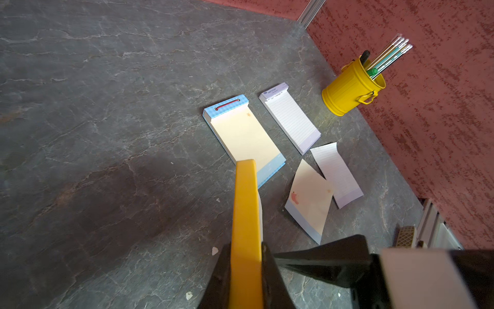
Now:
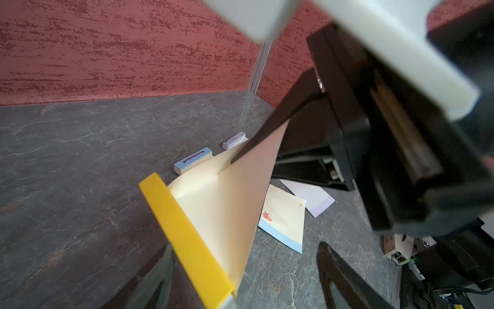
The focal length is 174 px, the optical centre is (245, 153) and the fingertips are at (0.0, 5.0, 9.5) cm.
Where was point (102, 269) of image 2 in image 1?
[118, 221]
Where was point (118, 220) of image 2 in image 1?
[136, 165]
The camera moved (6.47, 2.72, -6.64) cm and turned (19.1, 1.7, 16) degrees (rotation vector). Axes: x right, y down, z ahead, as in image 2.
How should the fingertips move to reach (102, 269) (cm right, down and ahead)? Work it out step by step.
Same point in image 1: (118, 221)
Lens distortion: small
Without the rotation = (118, 221) rotated by (-19.1, -1.7, -16) degrees = (114, 352)
Parallax in y = 352 - 269 = 83 px
Pixels from centre = 352 - 153 = 199 px
Depth = (focal length * move down - pixels from centre * move ahead) / parallax = (174 * 2.72 - 199 * (-6.64)) / 83 = (473.28 - (-1321.36)) / 83 = 1794.64 / 83 = 21.6 cm
Right of the camera: about -17.8 cm
Down from the camera: about 13.6 cm
Offset = (right, down, depth) - fingertips = (-17.8, 13.6, 21.6) - (0.0, 5.0, 9.5) = (-17.8, 8.6, 12.1) cm
Between the fingers? no
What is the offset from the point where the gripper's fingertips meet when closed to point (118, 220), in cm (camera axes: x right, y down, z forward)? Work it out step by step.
Same point in image 1: (136, 165)
Lens distortion: small, but non-square pixels can throw off triangulation
Depth: about 25.8 cm
Right of the camera: about -18.8 cm
Down from the camera: about 9.3 cm
Offset = (right, down, depth) - fingertips = (-18.8, 9.3, 25.8) - (0.0, 5.0, 9.5) = (-18.8, 4.3, 16.3) cm
Between the fingers? no
